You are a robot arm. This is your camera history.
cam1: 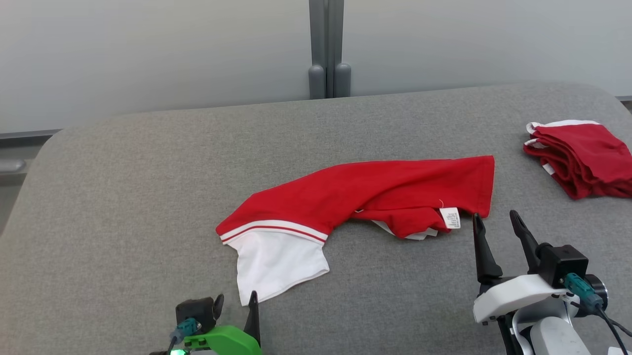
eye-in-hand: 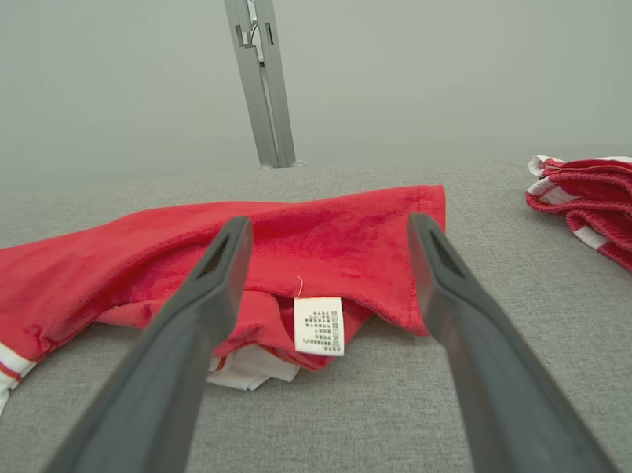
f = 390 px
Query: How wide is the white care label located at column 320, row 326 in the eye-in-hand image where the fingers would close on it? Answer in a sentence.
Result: A grasp on the white care label located at column 320, row 326 in the eye-in-hand image requires a jaw opening of about 2.5 cm.
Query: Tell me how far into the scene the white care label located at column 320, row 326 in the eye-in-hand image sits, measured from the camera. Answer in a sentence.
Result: The white care label located at column 320, row 326 in the eye-in-hand image sits 20.0 cm from the camera.
